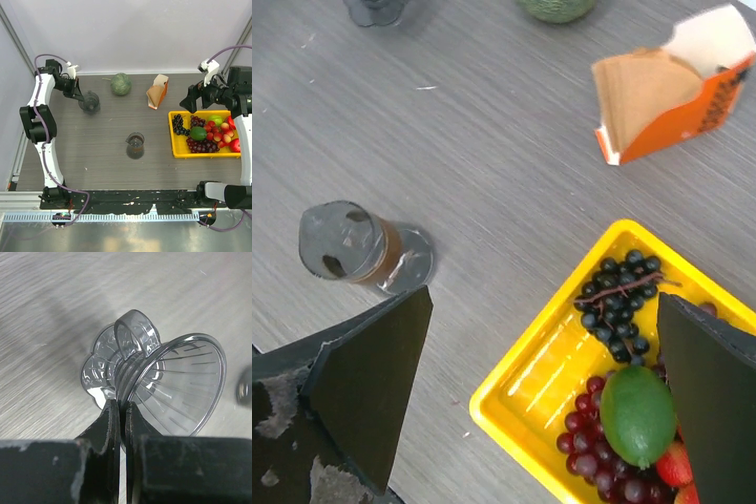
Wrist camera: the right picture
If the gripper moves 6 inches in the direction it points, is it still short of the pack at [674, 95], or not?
Yes.

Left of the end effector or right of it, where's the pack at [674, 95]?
Right.

